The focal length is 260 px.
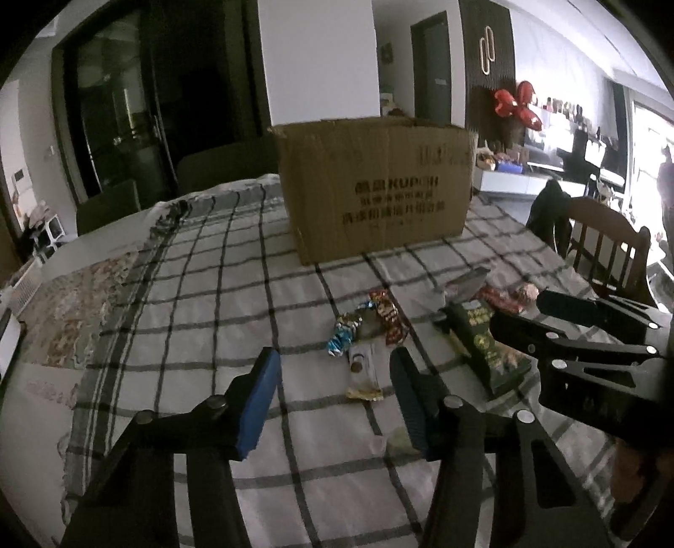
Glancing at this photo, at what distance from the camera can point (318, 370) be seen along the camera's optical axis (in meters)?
0.197

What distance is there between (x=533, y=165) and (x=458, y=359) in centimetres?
310.8

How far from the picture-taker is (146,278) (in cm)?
31.9

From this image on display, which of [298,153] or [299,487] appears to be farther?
[298,153]

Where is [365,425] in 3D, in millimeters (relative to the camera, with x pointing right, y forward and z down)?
(22, 159, 95)

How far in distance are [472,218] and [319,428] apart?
383 mm

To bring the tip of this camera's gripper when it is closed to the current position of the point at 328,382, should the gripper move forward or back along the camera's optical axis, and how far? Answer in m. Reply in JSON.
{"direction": "forward", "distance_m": 0.057}

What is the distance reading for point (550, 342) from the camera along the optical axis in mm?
89

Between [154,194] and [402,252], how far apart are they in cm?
175.6

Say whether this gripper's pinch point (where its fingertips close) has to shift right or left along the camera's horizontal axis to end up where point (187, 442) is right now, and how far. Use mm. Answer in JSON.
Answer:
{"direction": "left", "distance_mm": 42}

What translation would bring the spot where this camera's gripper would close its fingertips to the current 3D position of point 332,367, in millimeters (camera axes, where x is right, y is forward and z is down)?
(-1, 68, 29)

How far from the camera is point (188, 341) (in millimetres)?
225

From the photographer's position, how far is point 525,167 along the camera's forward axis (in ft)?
6.144

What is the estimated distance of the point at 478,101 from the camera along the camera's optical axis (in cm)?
169.8

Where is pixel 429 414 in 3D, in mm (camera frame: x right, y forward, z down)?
(29, 69, 39)

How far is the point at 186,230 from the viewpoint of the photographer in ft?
1.412

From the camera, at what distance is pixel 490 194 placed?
76.95 inches

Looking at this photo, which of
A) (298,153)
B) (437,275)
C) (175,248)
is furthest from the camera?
(175,248)

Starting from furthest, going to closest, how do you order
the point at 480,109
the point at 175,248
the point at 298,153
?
the point at 480,109, the point at 175,248, the point at 298,153

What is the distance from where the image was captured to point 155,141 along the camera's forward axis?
3.687ft

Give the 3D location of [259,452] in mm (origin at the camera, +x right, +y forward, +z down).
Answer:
(-51, 146, 113)

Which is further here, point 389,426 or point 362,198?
point 362,198

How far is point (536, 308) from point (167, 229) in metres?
0.625

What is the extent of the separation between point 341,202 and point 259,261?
131 mm

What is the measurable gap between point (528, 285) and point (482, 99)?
8.502 ft

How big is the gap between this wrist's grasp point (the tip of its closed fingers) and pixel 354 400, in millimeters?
67

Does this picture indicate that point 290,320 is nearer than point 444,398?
No
